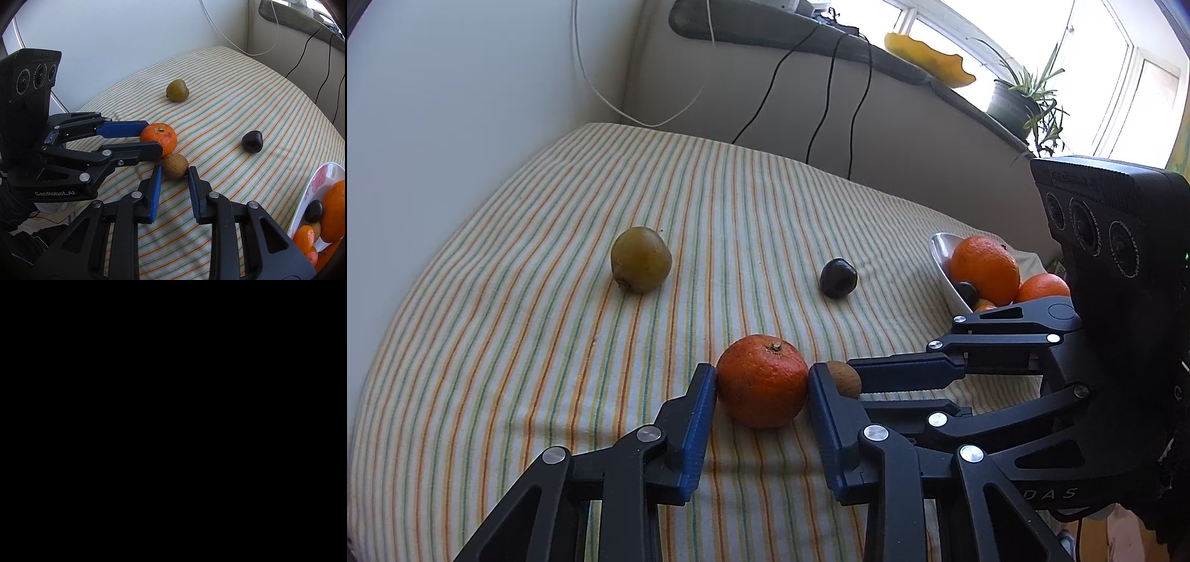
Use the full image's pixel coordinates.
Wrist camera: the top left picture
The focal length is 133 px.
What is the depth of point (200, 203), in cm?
7.3
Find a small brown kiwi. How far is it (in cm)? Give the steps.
Pixel: (174, 166)
Opposite edges: (169, 179), (179, 153)
Apparent span = √((179 - 169)² + (179 - 153)²) = 28 px
True span ≈ 2.5 cm
Depth = focal length × true span / apparent span = 133 × 2.5 / 28 = 11.9 cm
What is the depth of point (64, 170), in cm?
6.1
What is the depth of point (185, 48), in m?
0.286
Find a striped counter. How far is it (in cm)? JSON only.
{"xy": [226, 103], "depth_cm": 17.4}
